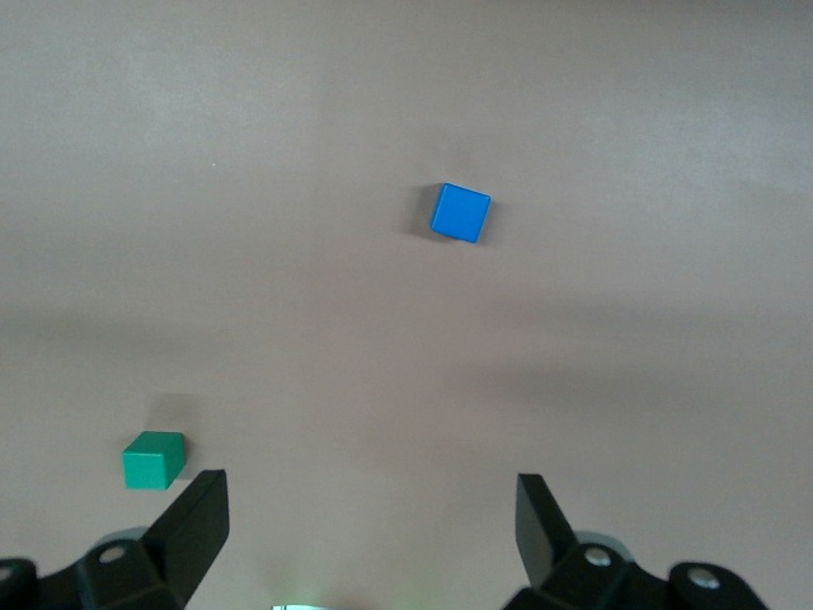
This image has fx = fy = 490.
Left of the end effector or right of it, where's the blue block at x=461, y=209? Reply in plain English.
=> Right, as far as I can tell.
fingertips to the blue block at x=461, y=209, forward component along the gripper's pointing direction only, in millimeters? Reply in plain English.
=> 348 millimeters or so.
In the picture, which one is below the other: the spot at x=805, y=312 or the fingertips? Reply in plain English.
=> In the picture, the fingertips are below the spot at x=805, y=312.
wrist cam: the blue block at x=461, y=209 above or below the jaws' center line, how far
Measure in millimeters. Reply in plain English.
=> Move 119 millimeters up.
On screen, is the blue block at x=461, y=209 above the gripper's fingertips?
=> Yes.
